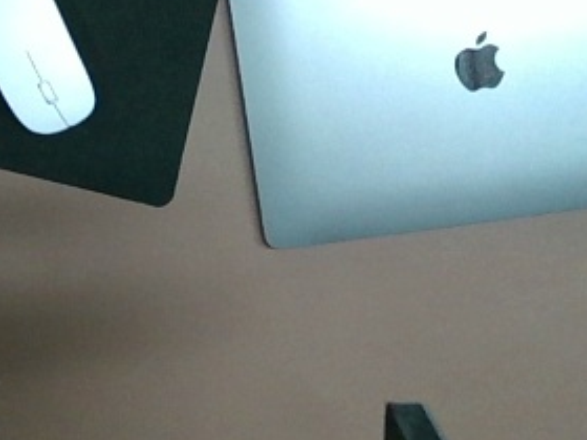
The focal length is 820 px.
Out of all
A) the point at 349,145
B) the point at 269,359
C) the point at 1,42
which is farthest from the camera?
the point at 269,359

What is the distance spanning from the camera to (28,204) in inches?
21.37

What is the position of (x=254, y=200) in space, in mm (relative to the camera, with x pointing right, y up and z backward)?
(-27, 14, -550)

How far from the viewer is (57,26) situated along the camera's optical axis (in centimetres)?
49.6

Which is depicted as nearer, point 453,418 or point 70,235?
point 70,235

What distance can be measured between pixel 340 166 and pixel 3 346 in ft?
0.87

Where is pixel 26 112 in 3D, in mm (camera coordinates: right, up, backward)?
(-174, 70, -509)

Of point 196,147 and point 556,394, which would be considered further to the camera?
point 556,394

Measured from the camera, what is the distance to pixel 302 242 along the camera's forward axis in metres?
0.55

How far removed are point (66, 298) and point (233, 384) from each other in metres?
0.13

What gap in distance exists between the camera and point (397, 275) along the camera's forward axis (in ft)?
1.86

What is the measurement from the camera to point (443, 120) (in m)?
0.54

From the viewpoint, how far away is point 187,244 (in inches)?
21.83

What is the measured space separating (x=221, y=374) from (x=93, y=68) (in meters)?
0.23

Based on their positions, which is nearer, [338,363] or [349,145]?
[349,145]

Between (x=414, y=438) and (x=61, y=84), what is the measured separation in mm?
419

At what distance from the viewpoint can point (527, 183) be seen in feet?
1.81

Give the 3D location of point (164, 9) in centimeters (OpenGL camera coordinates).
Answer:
(-8.5, 13.8, -51.7)

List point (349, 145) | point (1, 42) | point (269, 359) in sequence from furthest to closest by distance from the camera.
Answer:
point (269, 359) → point (349, 145) → point (1, 42)

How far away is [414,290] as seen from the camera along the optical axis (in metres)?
0.57

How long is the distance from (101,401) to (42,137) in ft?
0.62

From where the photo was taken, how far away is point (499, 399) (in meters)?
0.59

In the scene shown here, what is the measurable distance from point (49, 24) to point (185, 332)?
8.98 inches
